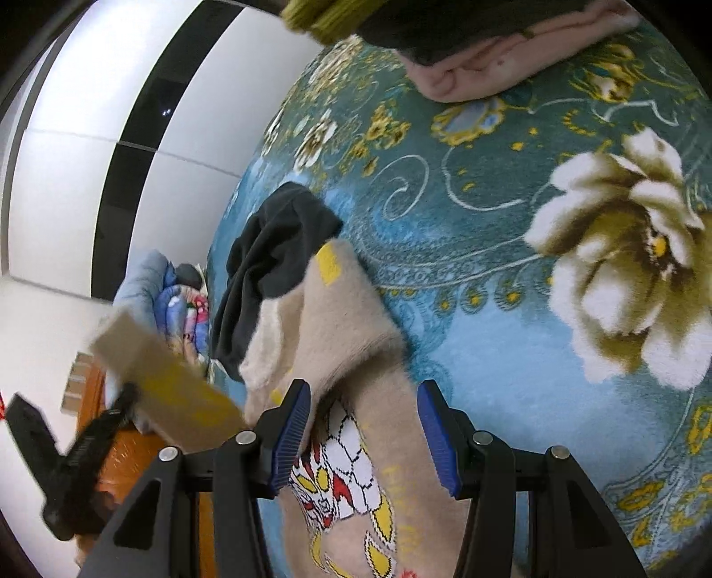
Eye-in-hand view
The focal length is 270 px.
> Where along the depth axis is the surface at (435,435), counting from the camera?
87 mm
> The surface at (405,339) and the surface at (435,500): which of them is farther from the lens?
the surface at (405,339)
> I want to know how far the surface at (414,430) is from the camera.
177 mm
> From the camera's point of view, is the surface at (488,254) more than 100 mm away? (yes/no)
yes
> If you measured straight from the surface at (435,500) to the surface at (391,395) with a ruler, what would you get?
86 mm
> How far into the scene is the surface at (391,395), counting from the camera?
200 mm
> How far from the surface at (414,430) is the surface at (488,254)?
134 mm
